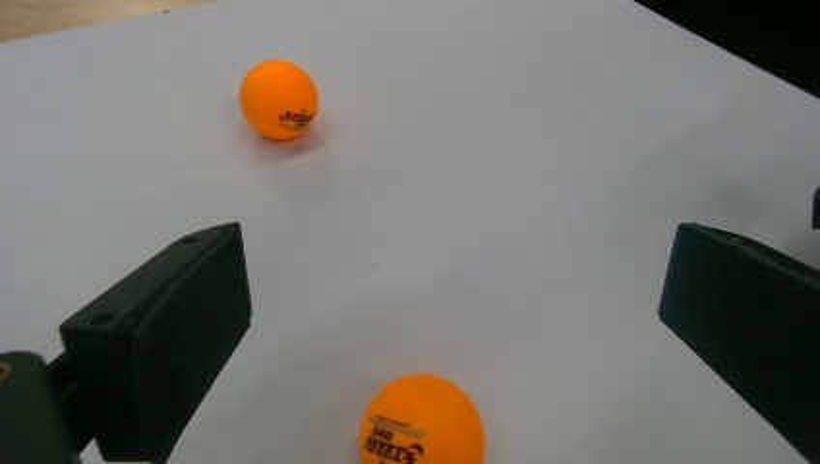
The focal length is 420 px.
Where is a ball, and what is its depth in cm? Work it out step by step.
Pixel: (277, 91)
Edge pixels: (242, 81), (313, 117)
Span in pixels = sqrt((313 - 242)**2 + (117 - 81)**2) = 80 px
Physical span ~ 3.9 cm
Depth = focal length * physical span / span in pixels = 420 * 3.9 / 80 = 20.5 cm
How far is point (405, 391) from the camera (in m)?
0.129
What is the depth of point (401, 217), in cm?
21.3
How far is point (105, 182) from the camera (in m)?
0.201
